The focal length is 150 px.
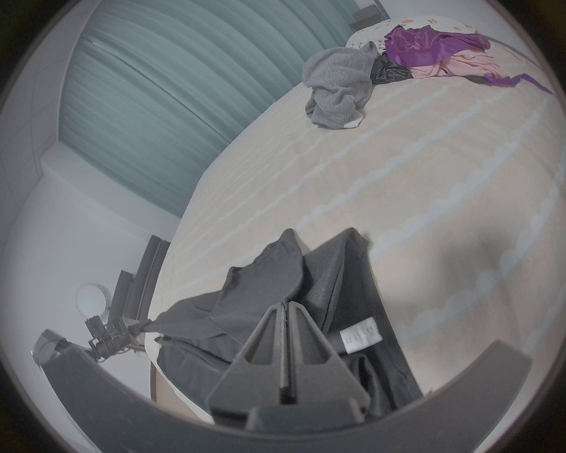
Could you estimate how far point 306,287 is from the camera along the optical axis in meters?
0.136

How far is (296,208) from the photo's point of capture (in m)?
0.226

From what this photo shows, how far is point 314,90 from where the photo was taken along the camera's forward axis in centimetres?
26.6

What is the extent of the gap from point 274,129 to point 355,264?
54.8cm

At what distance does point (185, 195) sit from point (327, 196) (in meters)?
2.271

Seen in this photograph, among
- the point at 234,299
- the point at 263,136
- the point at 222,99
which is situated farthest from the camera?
the point at 222,99

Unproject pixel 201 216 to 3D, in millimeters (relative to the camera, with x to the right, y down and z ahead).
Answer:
(-325, -39, 567)

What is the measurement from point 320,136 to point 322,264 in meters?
0.260

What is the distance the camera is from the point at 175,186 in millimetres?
1776

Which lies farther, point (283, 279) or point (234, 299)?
point (234, 299)

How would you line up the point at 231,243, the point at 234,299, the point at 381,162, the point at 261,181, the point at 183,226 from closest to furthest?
the point at 381,162 → the point at 234,299 → the point at 231,243 → the point at 261,181 → the point at 183,226

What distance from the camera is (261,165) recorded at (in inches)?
15.64

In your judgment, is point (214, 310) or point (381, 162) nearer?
point (381, 162)

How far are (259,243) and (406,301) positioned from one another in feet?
0.673

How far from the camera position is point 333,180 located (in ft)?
0.664

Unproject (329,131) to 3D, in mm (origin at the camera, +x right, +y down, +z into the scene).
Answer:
(91, -185, 264)

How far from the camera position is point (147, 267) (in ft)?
5.223

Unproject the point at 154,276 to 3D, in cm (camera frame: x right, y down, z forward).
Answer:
(-169.6, 66.5, 160.3)

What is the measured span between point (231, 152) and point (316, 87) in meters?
0.706

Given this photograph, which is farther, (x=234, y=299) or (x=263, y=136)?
(x=263, y=136)

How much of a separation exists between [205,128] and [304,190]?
155.3 centimetres

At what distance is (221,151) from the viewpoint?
144.8 cm

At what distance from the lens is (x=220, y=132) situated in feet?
4.209
